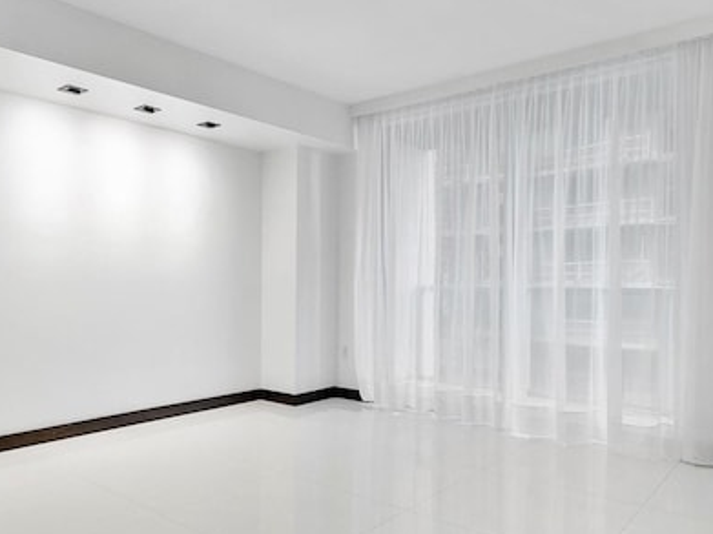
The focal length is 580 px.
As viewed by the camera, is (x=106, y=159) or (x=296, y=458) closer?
(x=296, y=458)

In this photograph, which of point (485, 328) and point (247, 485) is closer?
point (247, 485)

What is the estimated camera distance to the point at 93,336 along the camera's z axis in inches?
161

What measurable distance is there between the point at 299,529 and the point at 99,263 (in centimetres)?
263

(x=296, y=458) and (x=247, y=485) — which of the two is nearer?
(x=247, y=485)

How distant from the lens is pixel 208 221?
498cm

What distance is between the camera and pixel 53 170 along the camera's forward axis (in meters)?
3.88

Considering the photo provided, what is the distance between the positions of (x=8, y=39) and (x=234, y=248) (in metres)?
2.59

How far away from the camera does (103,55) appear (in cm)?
343

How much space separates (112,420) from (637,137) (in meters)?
4.19

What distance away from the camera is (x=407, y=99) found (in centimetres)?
509

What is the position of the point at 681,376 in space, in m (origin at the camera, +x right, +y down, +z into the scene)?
(2.00, 0.69, 3.80)

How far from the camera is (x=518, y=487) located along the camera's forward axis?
3188 mm

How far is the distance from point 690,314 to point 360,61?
9.08ft

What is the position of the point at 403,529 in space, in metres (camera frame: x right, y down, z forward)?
(0.20, 1.17, 2.56)

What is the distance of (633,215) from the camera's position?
13.2 ft

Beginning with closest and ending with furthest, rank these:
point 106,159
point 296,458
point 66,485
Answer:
point 66,485 → point 296,458 → point 106,159

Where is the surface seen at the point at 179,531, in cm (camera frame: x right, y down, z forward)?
(-77, 116, 242)

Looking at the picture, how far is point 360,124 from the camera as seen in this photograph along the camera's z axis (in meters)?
5.48

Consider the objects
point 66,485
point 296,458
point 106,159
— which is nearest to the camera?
point 66,485

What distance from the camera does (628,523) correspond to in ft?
8.96

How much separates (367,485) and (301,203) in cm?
286

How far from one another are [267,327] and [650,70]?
3588 mm
